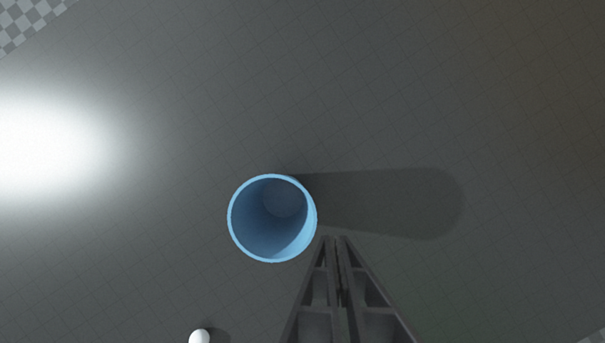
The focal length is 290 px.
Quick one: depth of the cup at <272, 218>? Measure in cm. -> 34.4 centimetres.
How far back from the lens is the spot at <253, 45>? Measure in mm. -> 340 millimetres.
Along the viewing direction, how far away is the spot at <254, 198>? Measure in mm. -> 317 millimetres.
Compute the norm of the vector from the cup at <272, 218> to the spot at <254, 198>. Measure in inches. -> 1.6 inches.
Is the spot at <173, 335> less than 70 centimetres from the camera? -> Yes.
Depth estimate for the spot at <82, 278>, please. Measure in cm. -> 37.3 centimetres.
